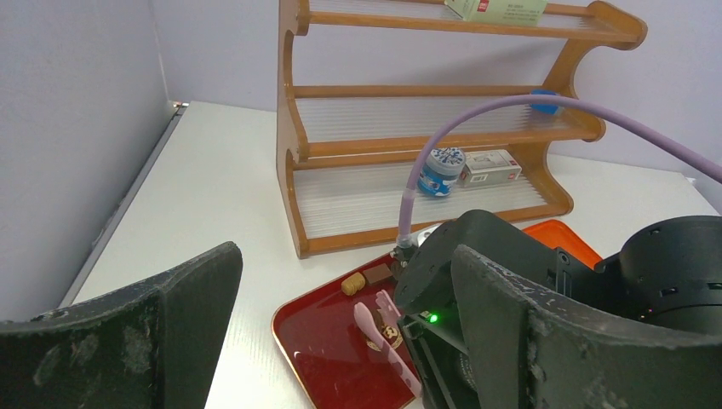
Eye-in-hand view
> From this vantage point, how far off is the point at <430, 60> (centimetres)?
65.3
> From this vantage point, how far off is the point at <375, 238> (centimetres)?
53.8
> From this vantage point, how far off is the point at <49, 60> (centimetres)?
39.2
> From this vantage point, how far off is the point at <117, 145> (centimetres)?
54.6
